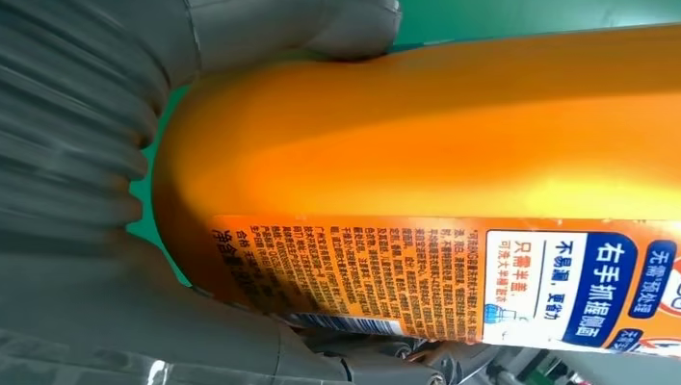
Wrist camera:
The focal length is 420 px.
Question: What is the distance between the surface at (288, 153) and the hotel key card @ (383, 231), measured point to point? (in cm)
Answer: Not in view.

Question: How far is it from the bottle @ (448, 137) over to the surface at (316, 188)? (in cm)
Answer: 2.9

